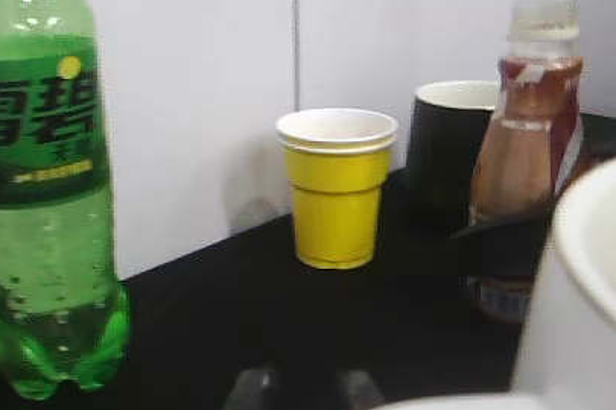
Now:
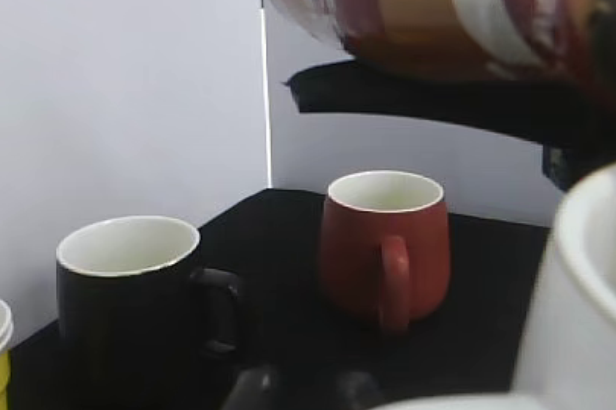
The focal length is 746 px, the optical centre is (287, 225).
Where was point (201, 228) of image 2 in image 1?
hidden
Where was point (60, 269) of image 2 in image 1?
[417, 102]
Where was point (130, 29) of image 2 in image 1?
out of view
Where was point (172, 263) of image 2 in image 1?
hidden
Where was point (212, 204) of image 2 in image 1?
hidden
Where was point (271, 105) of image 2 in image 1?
hidden
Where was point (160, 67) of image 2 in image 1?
out of view
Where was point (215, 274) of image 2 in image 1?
hidden
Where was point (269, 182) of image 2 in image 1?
hidden
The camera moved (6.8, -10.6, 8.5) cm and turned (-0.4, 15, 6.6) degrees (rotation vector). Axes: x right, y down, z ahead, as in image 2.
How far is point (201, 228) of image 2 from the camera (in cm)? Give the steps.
Match in image 1: hidden, so can't triangulate
Depth ≈ 64.9 cm
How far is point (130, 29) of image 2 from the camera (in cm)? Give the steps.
Match in image 1: out of view, so can't triangulate
Depth ≈ 54.3 cm
